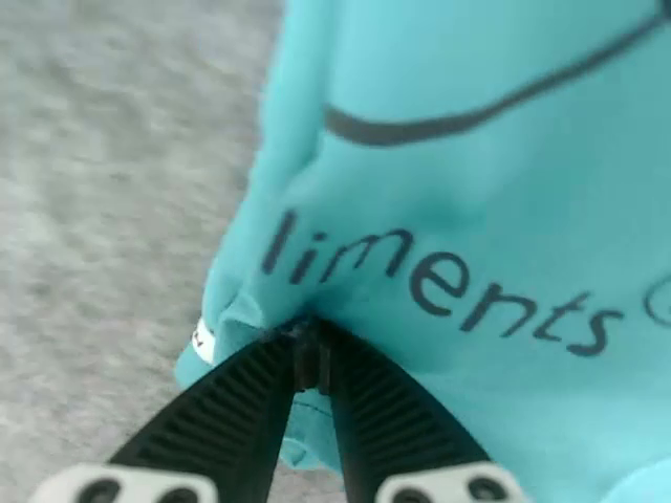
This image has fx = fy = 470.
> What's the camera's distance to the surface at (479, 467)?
Relative to the camera, the surface at (479, 467) sits at a depth of 77 millimetres.
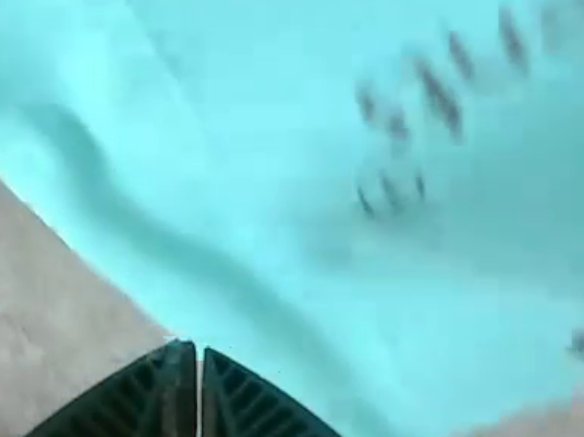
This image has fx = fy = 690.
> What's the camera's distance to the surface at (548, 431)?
Relative to the camera, the surface at (548, 431) sits at a depth of 208 millimetres.
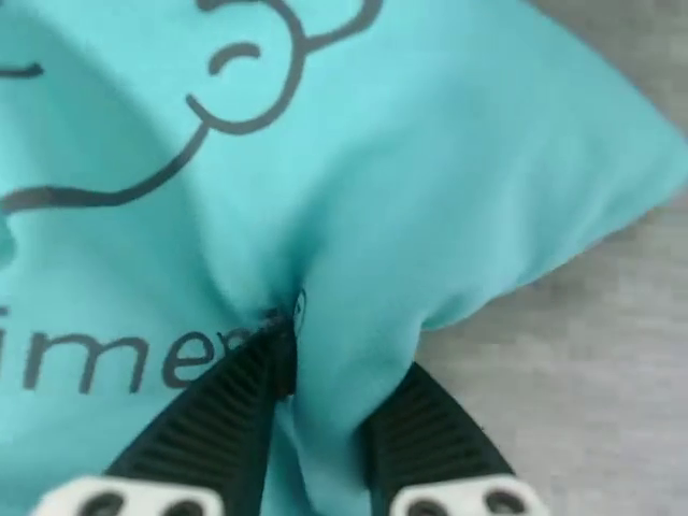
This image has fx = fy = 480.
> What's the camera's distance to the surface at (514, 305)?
Relative to the camera, the surface at (514, 305) sits at a depth of 136 millimetres.
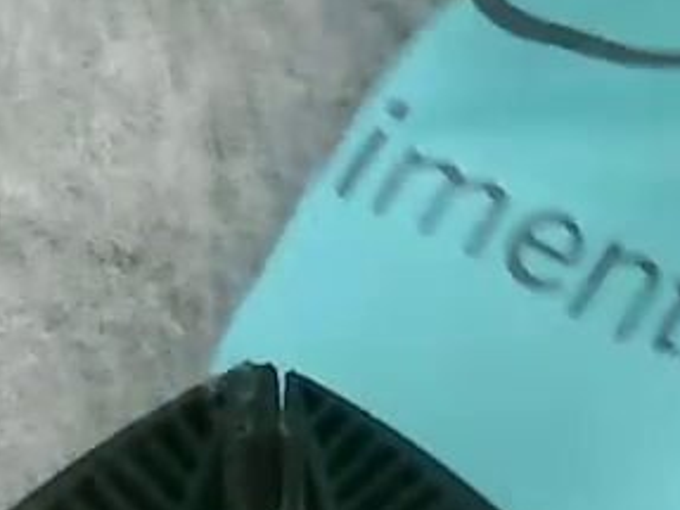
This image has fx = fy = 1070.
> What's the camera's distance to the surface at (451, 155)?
Relative to the camera, the surface at (451, 155) sits at a depth of 163 millimetres.
